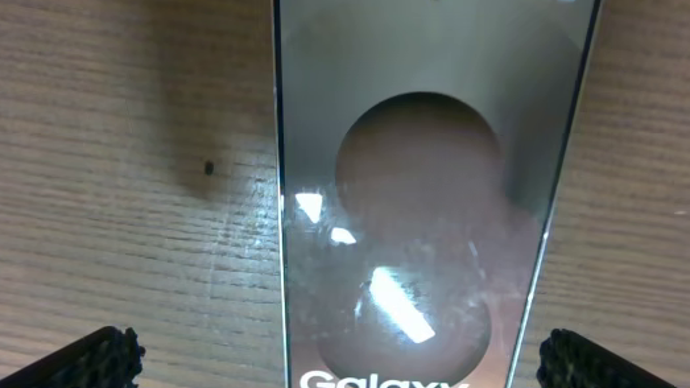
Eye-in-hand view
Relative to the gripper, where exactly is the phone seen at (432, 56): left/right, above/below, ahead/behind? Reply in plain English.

24 mm to the right, 58 mm up and 41 mm forward from the fingertips.

